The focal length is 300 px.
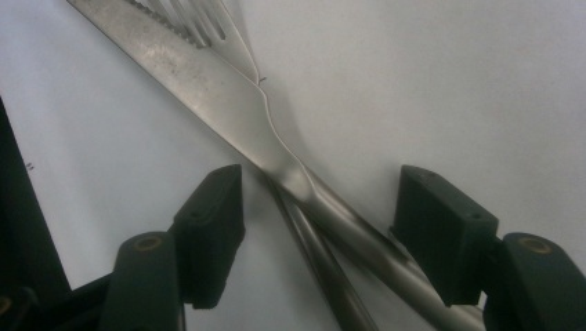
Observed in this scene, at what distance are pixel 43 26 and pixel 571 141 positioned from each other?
0.20 m

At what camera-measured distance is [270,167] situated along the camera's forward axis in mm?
97

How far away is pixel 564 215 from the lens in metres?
0.10

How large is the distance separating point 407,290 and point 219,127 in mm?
82

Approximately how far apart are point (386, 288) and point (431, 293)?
15 mm

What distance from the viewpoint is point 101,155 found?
0.12 meters

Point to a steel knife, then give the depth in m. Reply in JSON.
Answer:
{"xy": [208, 76], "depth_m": 0.098}

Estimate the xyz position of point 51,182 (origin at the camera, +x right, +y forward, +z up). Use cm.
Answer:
(-9.4, 11.6, -0.7)

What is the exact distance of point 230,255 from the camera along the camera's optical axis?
0.255 ft

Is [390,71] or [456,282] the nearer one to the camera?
[456,282]

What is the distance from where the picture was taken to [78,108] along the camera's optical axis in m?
0.12

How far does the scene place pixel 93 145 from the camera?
0.12 metres

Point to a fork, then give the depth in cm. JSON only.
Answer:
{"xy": [208, 21], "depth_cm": 11.3}

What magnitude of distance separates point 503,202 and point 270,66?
97mm

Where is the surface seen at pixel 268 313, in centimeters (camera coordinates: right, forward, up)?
(-0.9, 11.0, -5.4)

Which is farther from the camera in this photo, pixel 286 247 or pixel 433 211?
pixel 286 247

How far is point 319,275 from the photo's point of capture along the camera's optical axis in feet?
0.34

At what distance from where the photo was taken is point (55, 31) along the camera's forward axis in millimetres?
117
